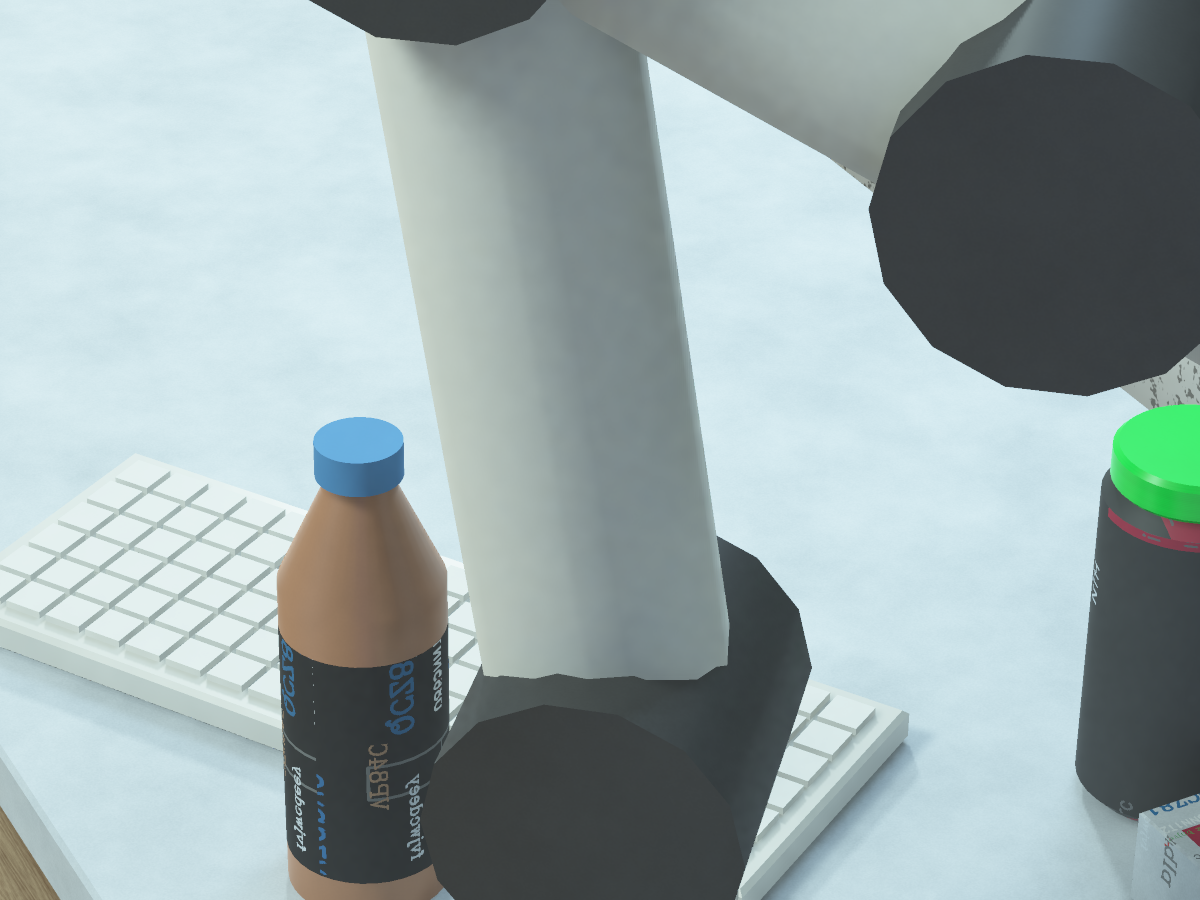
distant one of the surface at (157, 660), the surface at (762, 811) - the surface at (157, 660)
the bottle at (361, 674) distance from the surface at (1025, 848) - 26 cm
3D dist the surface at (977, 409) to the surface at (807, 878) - 34 cm
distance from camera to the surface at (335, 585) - 123 cm
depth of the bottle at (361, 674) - 124 cm
